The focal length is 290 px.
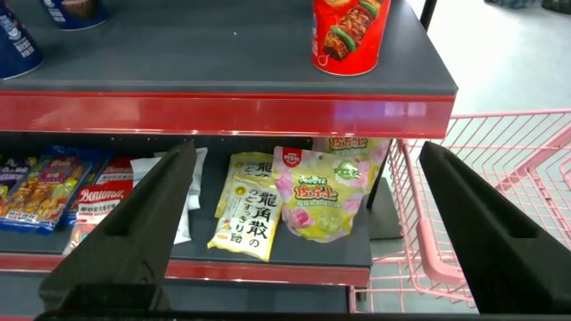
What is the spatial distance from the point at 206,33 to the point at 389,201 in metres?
1.08

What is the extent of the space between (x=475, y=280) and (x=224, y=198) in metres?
0.61

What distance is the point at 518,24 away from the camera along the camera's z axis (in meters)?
2.26

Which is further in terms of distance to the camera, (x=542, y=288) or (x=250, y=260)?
(x=250, y=260)

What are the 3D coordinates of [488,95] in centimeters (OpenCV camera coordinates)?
(123.4, -39.7, 176.4)

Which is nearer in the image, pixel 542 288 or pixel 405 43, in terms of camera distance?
pixel 542 288

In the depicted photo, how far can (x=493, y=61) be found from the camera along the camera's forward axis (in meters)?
1.98

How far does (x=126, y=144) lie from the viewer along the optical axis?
776 mm

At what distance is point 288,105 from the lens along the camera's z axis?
10.43 inches

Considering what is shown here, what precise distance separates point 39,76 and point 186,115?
0.525 feet

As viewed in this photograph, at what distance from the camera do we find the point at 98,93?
0.877 ft

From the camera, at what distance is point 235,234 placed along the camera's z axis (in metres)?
0.61

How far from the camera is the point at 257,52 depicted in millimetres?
312

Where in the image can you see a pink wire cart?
[429,251]

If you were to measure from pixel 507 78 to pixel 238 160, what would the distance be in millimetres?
1976

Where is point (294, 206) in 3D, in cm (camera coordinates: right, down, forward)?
(1.7, 9.1, 57.6)

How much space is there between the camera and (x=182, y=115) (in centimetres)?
27.1
